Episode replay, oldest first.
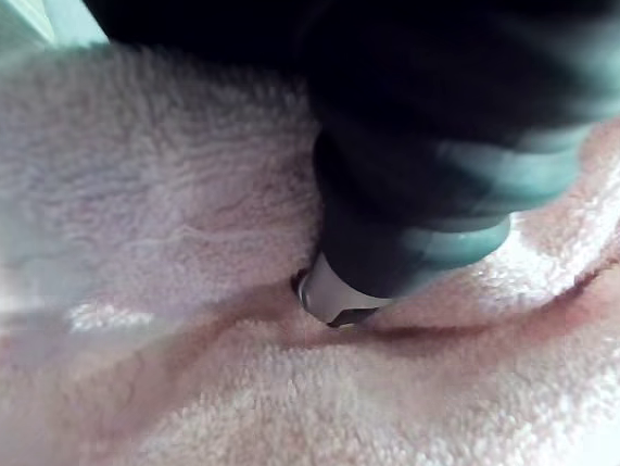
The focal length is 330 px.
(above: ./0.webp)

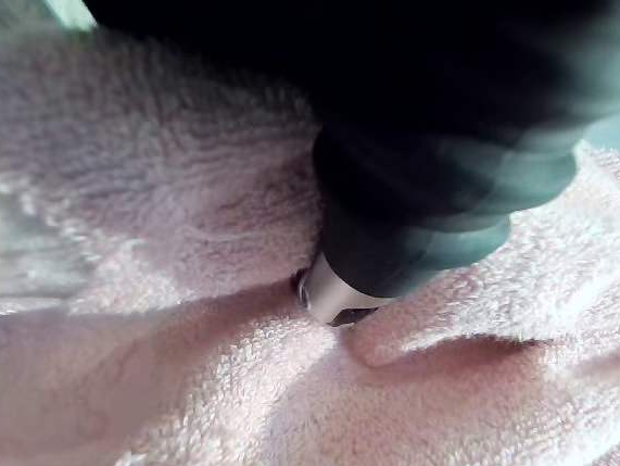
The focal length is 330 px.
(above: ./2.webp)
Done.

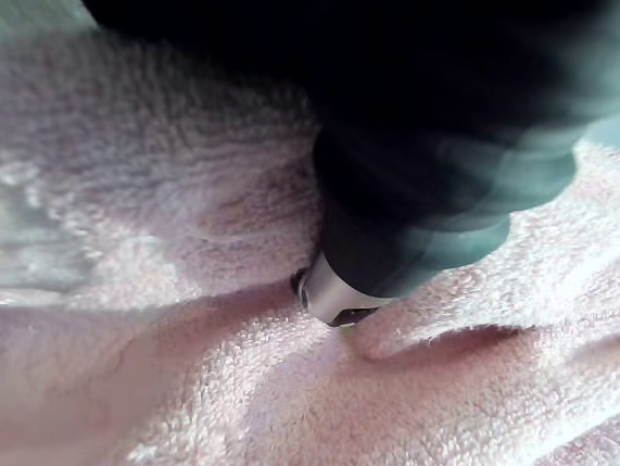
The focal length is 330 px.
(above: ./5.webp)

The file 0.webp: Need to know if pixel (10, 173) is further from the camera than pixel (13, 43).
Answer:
Nope
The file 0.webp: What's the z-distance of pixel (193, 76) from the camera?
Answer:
3 inches
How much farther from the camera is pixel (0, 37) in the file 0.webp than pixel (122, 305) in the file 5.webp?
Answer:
2 inches
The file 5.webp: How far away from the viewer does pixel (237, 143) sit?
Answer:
3 inches
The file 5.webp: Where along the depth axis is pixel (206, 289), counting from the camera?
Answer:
4 inches
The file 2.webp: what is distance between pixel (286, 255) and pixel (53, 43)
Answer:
3 inches
